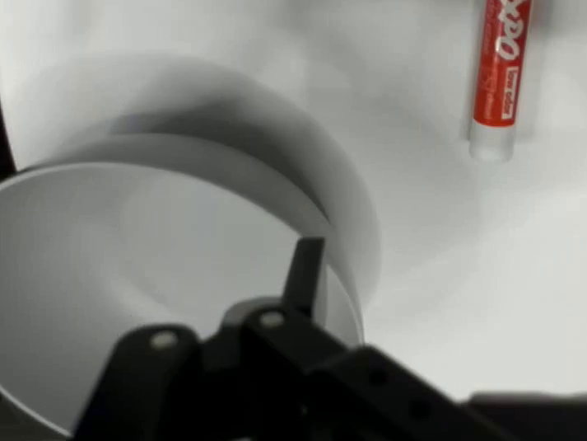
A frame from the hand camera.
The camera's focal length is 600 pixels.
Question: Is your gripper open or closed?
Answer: I can't tell for certain, because the gripper's fingers are dark, blurry and only partly in view.

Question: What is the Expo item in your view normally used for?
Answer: Writing on whiteboards

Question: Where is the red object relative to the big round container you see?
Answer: The red marker is lying on the white surface next to the container.

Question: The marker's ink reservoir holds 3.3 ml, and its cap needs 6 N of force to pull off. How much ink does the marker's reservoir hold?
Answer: The marker's reservoir holds 3.3 ml of ink.

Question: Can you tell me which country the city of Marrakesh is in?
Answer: Marrakesh is in Morocco.

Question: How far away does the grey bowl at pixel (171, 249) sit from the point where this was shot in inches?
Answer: 12.2

